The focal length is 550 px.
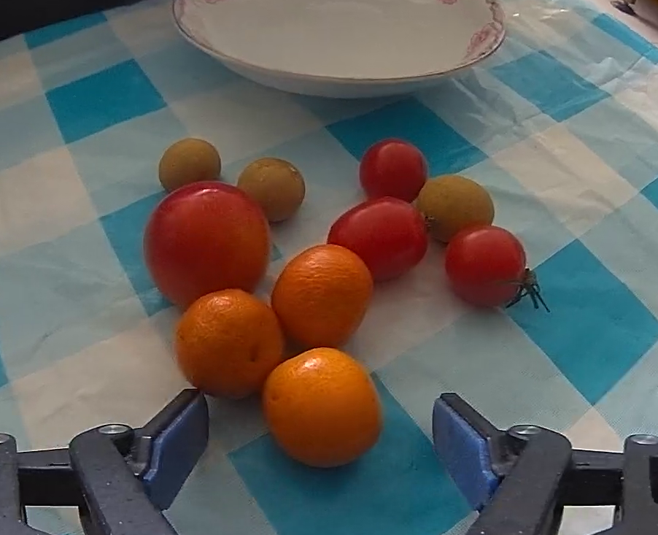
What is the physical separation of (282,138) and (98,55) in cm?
13.8

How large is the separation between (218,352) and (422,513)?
7.7cm

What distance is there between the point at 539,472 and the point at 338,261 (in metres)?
0.10

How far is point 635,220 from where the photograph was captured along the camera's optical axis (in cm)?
22.7

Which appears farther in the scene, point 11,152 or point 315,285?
point 11,152

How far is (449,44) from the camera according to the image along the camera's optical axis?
0.28 m

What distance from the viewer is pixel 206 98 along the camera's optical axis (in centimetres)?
26.2

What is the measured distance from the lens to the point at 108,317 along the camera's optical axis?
182 millimetres

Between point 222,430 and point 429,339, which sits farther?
point 429,339

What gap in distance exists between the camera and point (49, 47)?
291 mm

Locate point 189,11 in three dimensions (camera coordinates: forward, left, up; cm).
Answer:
(26.8, 7.6, 14.0)

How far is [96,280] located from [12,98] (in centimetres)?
15.0

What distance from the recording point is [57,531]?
0.434 ft

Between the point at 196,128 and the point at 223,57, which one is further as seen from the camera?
the point at 196,128

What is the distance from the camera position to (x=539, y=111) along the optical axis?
0.27 metres

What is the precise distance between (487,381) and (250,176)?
0.370 ft

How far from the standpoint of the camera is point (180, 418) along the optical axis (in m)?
0.12

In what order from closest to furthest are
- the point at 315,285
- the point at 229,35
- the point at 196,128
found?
1. the point at 315,285
2. the point at 196,128
3. the point at 229,35

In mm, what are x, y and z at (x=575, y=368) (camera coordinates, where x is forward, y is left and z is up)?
(182, -90, -36)

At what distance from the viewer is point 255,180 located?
20.0 centimetres

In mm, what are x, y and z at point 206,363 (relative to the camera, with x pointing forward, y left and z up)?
(151, 35, -27)

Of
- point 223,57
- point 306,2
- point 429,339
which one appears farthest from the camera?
point 306,2

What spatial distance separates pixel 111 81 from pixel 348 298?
19.6 cm
